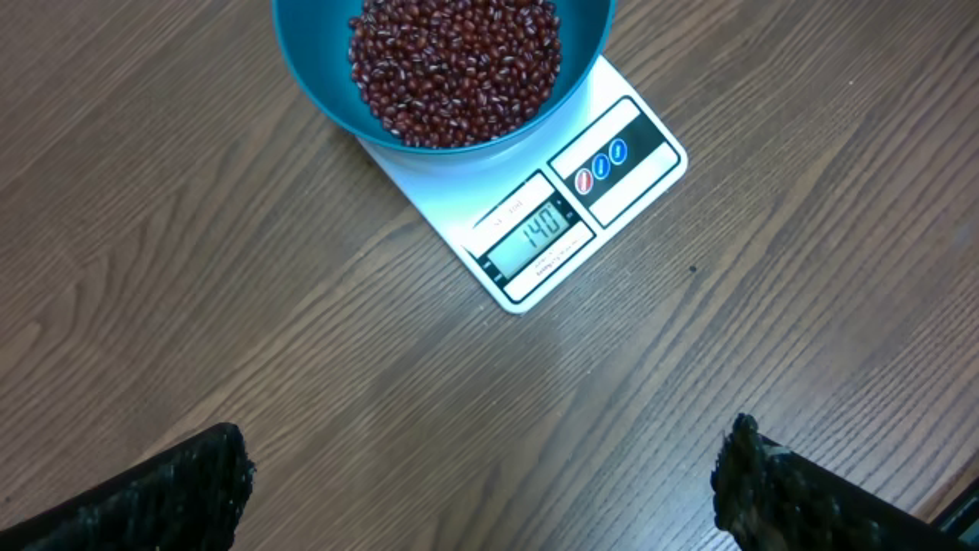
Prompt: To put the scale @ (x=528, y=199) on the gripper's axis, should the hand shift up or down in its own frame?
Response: down

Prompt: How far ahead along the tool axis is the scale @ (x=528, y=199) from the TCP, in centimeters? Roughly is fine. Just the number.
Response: 23

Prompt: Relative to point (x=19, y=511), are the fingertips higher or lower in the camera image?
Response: Higher.

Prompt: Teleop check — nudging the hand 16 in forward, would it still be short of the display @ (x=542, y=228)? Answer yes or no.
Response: No.

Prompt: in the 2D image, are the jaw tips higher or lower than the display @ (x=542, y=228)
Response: Lower.

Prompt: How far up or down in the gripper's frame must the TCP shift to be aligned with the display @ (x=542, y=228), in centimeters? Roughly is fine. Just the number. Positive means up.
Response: -4

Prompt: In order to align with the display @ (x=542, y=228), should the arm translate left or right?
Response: right

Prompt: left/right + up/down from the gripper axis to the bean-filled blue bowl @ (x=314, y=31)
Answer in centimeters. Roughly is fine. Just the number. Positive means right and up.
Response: -10, +7

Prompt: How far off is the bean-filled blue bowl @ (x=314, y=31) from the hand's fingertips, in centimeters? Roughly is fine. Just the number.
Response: 26

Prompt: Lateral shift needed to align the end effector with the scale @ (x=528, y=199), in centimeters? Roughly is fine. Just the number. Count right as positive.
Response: +2

